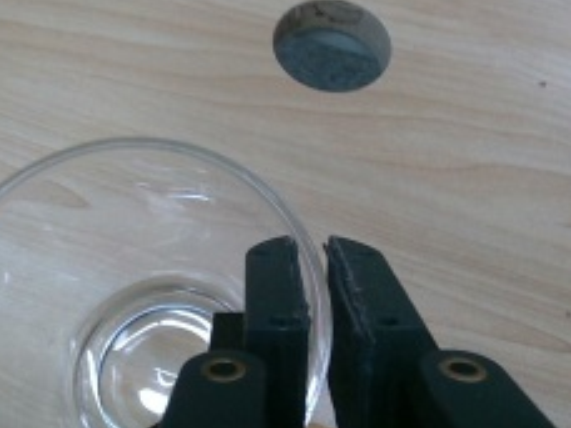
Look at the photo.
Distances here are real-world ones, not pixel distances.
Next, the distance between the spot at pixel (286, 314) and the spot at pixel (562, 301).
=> 15.0 centimetres
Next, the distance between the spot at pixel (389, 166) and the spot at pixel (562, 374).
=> 9.3 centimetres
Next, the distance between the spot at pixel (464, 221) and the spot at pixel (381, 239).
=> 3.2 centimetres
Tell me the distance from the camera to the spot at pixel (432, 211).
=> 20.4 centimetres
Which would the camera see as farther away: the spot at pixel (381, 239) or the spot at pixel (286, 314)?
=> The spot at pixel (381, 239)
